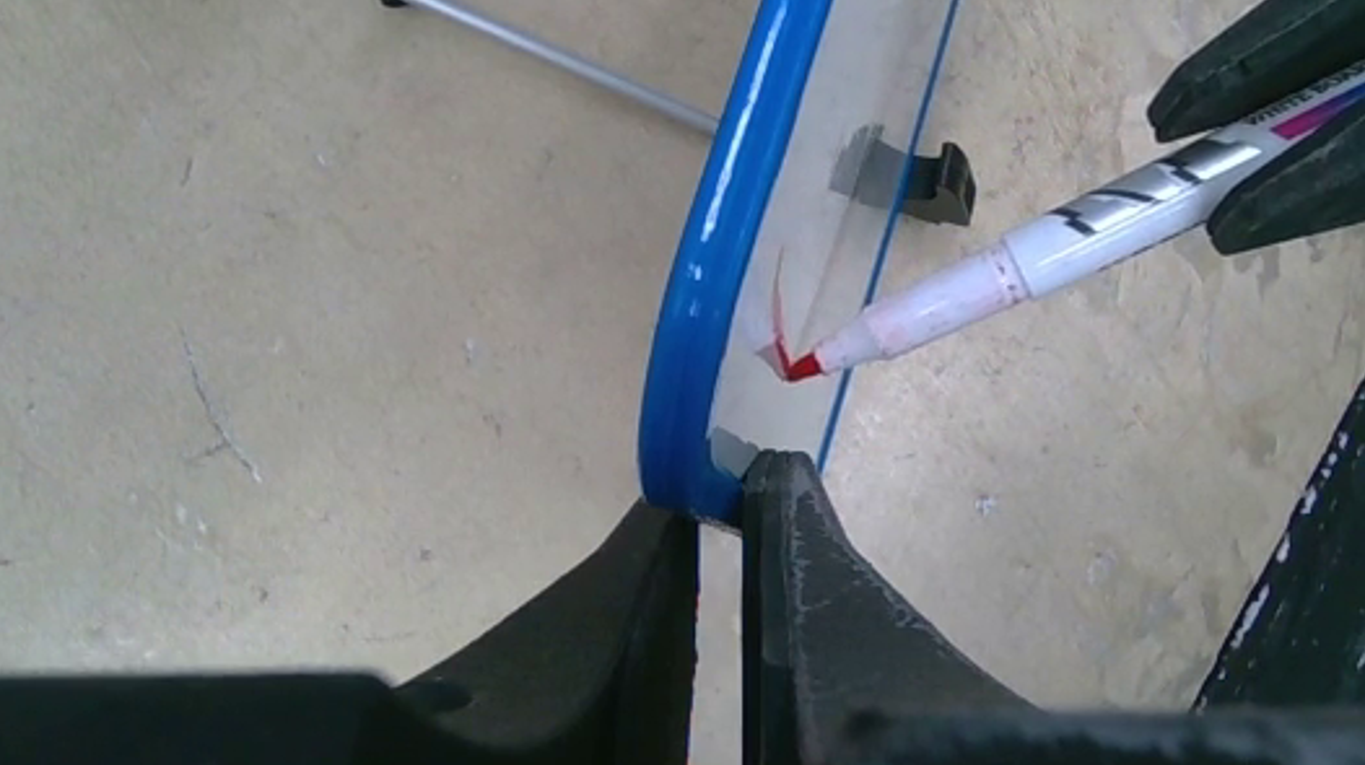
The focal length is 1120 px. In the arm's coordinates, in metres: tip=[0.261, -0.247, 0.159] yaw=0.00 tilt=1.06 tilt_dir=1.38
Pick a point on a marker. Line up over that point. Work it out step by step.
Marker: pixel (1153, 203)
Spot straight below the gripper: (570, 485)
Gap right in the image ≈ 0.043 m
Gap up in the image ≈ 0.033 m
Image right, in the arm's axes = (cos(yaw), sin(yaw)) = (cos(0.00), sin(0.00)) = (1.000, 0.000)
Image up, in the arm's axes = (-sin(yaw), cos(yaw)) = (0.000, 1.000)
Move = gap right × image right + gap up × image up = 0.043 × (1.000, 0.000) + 0.033 × (0.000, 1.000) = (0.043, 0.033) m
New position = tip + move = (0.261, -0.247) + (0.043, 0.033) = (0.304, -0.214) m
Length of the move = √(0.043² + 0.033²) = 0.054 m
Already lined up (within 0.02 m)? 0.054 ≥ 0.02, so no
